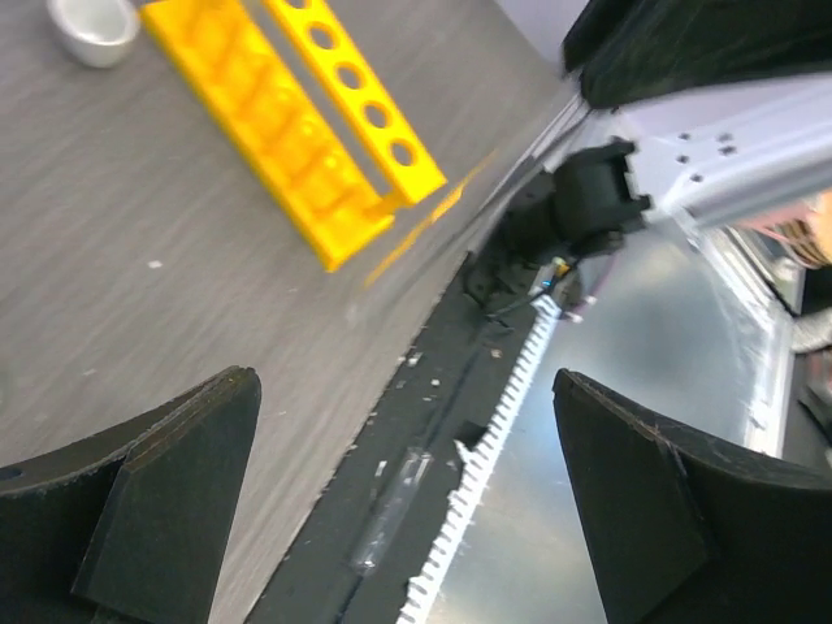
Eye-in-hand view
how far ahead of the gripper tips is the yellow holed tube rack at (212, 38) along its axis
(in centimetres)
32.5 centimeters
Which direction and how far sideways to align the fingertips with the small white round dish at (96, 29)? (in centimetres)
left: 21.4 centimeters
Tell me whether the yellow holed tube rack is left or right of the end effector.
left
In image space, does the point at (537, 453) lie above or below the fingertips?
below
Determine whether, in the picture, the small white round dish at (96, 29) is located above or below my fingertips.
above
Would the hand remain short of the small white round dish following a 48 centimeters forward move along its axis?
no
